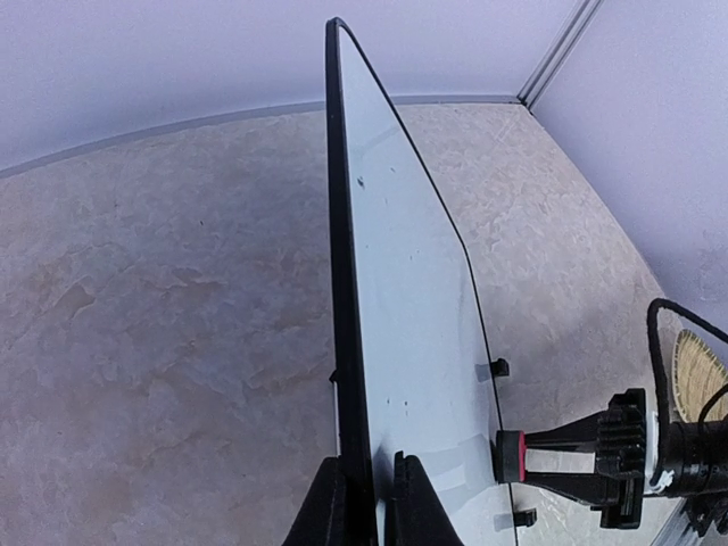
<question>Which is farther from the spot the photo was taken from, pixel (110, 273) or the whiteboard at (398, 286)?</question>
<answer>pixel (110, 273)</answer>
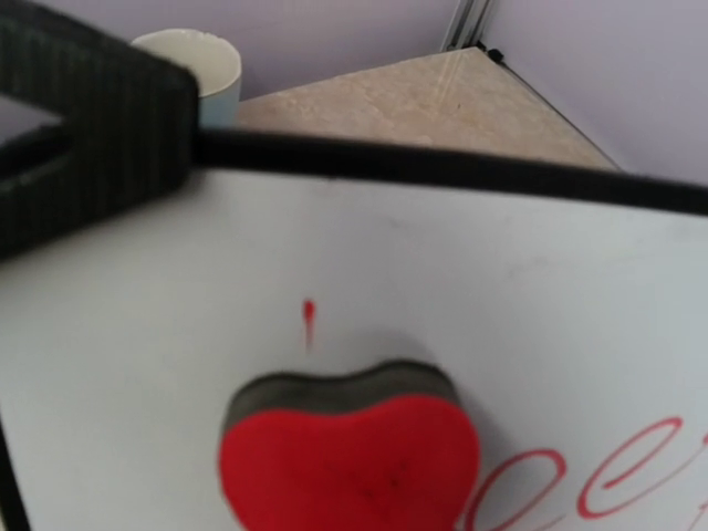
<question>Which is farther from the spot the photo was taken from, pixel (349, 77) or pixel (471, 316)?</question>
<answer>pixel (349, 77)</answer>
